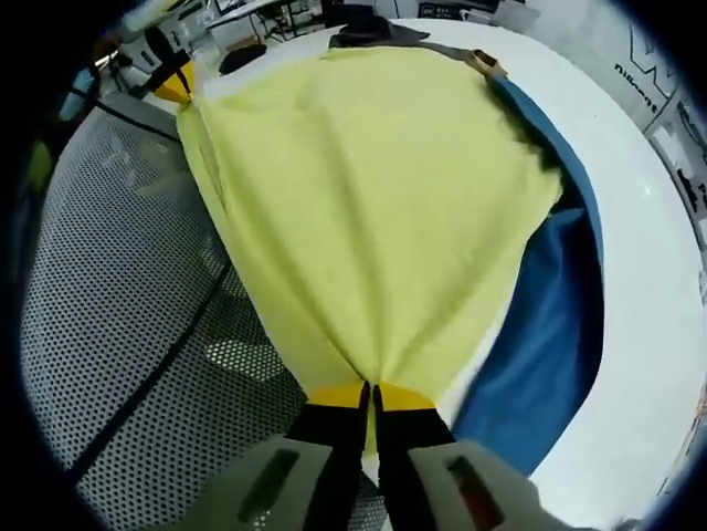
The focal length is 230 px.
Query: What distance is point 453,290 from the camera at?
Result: about 4.8 inches
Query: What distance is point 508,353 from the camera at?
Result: about 4.4 inches
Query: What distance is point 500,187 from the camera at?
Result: about 5.5 inches
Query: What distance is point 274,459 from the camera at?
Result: about 1.9 inches
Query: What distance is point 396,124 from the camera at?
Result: about 6.3 inches
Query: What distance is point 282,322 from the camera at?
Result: about 5.0 inches
